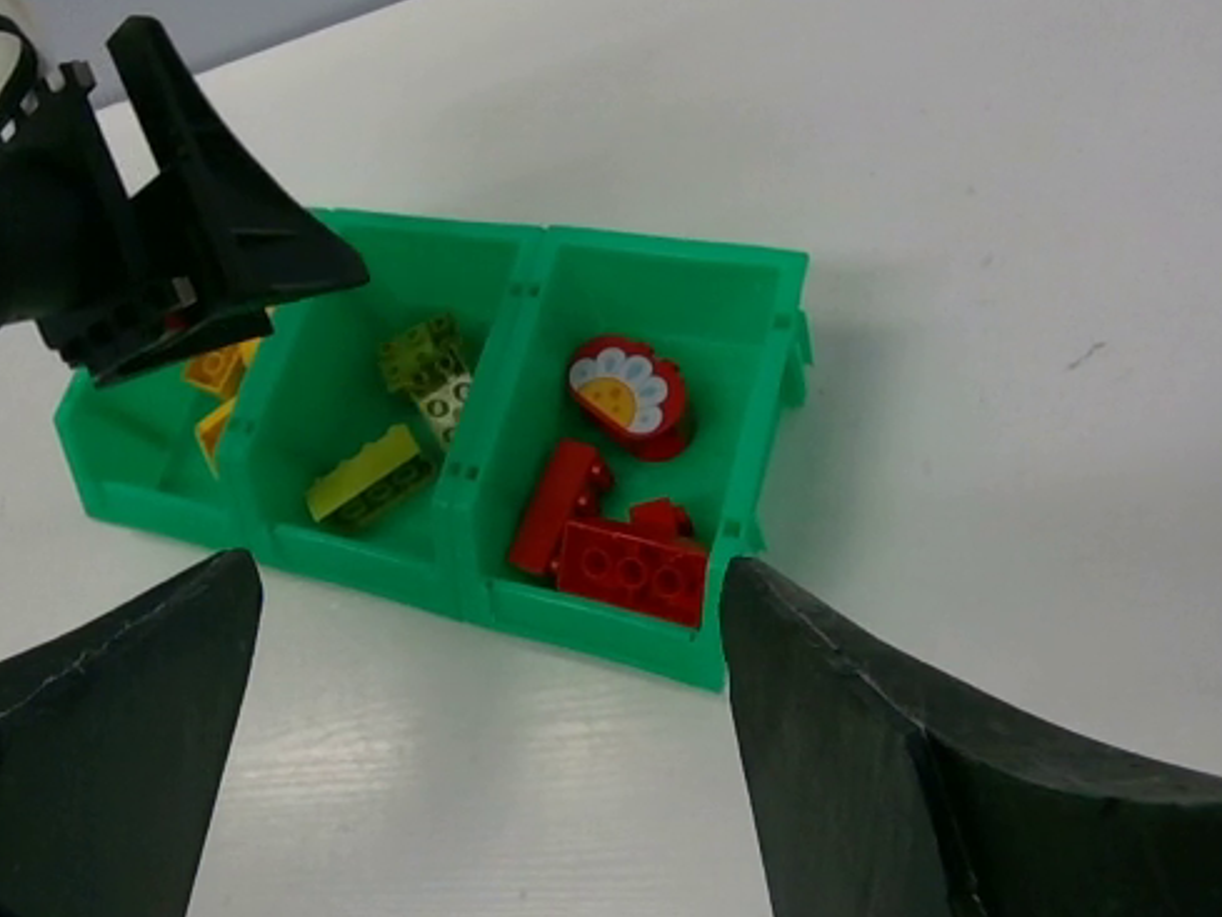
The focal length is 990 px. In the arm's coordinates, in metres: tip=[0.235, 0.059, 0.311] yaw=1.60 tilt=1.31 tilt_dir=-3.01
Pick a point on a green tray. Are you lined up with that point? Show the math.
Green tray: pixel (531, 293)
Spot straight below the gripper: (770, 776)
Gap right in the image ≈ -0.074 m
Gap up in the image ≈ 0.200 m
Image right, in the arm's axes = (cos(yaw), sin(yaw)) = (cos(1.60), sin(1.60)) = (-0.029, 1.000)
Image up, in the arm's axes = (-sin(yaw), cos(yaw)) = (-1.000, -0.029)
Move = gap right · image right + gap up · image up = -0.074 · (-0.029, 1.000) + 0.200 · (-1.000, -0.029) = (-0.198, -0.080) m
Goal = tip + move = (0.235, 0.059) + (-0.198, -0.080) = (0.037, -0.021) m
Distance to move = √((-0.198)² + (-0.080)²) = 0.214 m
Lined up (within 0.02 m)? 0.214 ≥ 0.02, so no
